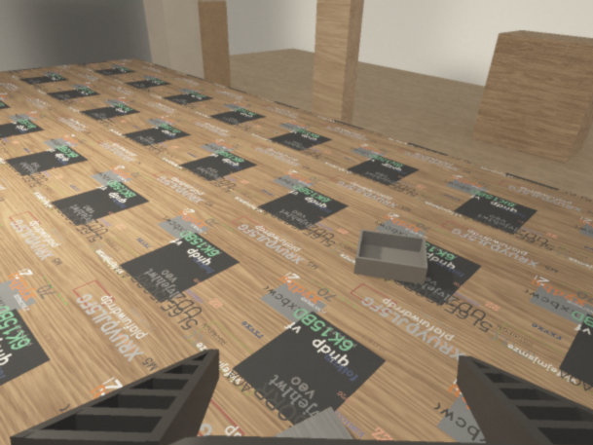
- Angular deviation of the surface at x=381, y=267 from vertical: 1 degree
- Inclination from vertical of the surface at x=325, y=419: 90 degrees
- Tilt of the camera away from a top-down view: 59 degrees
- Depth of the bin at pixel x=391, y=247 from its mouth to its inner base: 0.8 in
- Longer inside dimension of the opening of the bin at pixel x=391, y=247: 2.8 in
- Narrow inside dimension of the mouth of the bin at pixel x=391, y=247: 2.2 in
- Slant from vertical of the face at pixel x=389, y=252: 88 degrees
